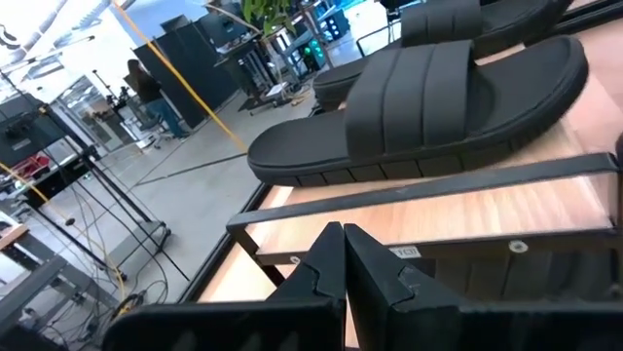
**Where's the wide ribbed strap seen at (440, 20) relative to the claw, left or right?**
Right.

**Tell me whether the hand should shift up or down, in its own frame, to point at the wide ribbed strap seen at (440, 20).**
Up.

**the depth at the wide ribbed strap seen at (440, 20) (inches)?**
About 11.8 in.

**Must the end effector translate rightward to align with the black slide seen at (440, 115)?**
Yes.

